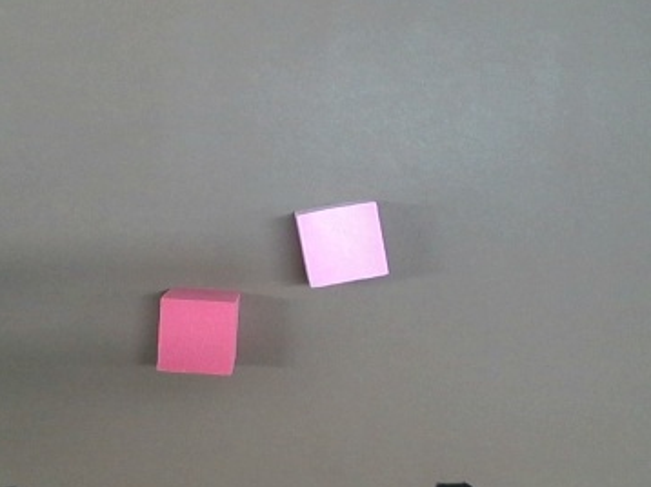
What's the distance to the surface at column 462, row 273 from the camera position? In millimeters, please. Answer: Maybe 621 mm.
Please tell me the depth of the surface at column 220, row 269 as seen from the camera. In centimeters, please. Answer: About 60.9 cm.
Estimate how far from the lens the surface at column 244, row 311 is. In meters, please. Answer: Roughly 0.613 m from the viewpoint.
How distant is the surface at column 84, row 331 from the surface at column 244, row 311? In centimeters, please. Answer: I get 14.2 cm.
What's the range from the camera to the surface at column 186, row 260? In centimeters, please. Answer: The camera is 60.6 cm from the surface at column 186, row 260.
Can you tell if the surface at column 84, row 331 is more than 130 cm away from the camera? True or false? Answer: False
